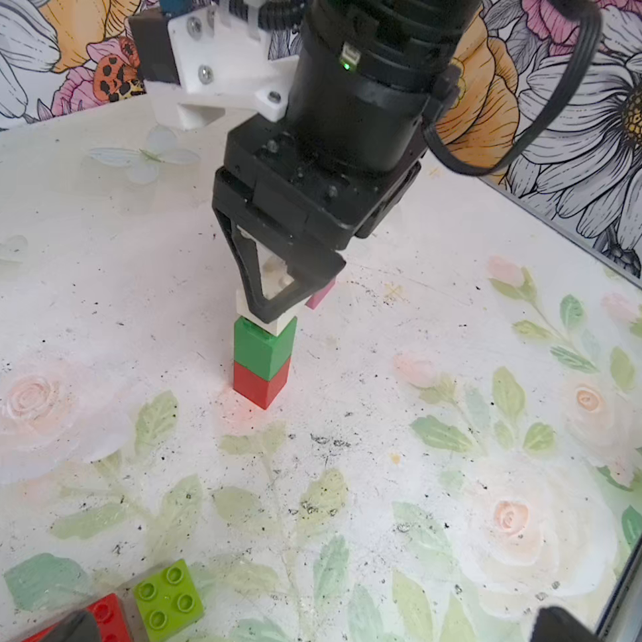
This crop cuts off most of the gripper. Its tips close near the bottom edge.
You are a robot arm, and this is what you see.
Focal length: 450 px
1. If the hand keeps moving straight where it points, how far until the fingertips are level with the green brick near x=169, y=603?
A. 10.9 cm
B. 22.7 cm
A
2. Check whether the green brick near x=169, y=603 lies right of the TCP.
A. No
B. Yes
A
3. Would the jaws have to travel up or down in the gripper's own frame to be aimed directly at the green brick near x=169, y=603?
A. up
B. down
B
